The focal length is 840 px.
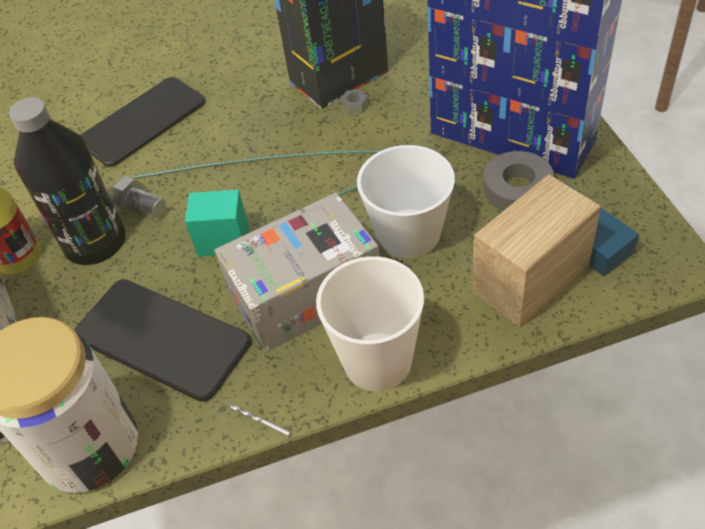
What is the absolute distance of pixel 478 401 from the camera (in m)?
1.411

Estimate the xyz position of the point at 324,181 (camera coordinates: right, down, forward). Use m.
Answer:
(-0.029, -0.087, 0.873)

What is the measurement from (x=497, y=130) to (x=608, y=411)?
707 mm

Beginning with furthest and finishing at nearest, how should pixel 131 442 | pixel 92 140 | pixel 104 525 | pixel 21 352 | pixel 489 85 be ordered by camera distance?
pixel 104 525, pixel 92 140, pixel 489 85, pixel 131 442, pixel 21 352

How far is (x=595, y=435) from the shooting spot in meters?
1.355

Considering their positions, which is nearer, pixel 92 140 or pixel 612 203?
pixel 612 203

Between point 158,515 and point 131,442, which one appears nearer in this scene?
point 131,442

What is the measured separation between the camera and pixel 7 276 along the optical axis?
2.726 feet

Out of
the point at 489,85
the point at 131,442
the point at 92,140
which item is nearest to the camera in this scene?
the point at 131,442

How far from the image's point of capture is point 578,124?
0.788m

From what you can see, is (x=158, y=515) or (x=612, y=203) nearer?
(x=612, y=203)

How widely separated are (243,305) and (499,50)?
0.331m

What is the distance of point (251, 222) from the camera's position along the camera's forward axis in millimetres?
846

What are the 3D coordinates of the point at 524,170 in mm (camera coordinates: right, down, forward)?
(173, -94, 841)

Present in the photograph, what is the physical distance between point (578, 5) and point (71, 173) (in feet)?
1.510

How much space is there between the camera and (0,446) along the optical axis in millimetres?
712

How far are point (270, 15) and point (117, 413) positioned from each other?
601 mm

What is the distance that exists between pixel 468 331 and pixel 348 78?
0.349 m

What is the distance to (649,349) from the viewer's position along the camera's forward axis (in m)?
1.444

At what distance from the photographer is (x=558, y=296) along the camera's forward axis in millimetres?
756

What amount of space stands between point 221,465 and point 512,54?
1.465 ft

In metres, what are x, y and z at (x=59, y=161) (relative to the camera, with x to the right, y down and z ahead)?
(-0.257, -0.090, 0.734)

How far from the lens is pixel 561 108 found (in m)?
0.784
